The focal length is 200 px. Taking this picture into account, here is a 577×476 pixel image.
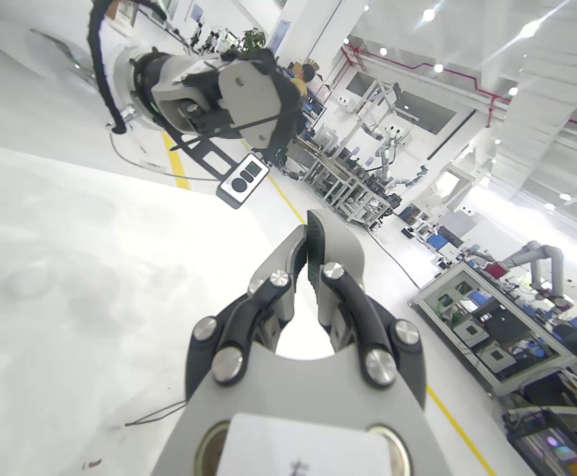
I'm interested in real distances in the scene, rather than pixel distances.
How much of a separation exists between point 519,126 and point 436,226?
2.873 meters

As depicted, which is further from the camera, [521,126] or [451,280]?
[521,126]

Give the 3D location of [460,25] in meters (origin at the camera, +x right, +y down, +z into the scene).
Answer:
(3.045, -3.857, 3.926)

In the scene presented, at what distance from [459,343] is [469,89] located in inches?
231.75

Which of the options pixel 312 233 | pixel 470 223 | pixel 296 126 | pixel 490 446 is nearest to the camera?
pixel 312 233

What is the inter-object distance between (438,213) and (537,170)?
2.210m

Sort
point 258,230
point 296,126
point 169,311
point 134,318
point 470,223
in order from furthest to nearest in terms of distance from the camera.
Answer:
1. point 470,223
2. point 258,230
3. point 169,311
4. point 134,318
5. point 296,126

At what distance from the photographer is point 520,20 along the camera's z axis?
3.206 metres

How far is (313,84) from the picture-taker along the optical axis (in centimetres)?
474.4

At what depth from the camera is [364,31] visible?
555.1 centimetres

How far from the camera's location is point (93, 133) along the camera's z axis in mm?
1494

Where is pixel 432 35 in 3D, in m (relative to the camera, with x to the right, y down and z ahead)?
(2.821, -4.139, 4.451)

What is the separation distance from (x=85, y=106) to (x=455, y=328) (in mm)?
4459

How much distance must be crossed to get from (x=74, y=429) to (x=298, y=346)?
1.007 feet

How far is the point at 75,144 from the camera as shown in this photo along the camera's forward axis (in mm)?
1314

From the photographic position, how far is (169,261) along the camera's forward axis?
374 mm

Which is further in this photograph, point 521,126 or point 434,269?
point 434,269

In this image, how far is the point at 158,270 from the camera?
0.348m

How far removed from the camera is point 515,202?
529.8 cm

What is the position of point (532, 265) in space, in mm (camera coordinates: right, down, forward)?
(2958, 562, 2617)

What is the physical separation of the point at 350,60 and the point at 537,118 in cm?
485.9

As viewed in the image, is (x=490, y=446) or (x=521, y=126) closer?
(x=490, y=446)

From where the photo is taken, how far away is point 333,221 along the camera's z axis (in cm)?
11.2
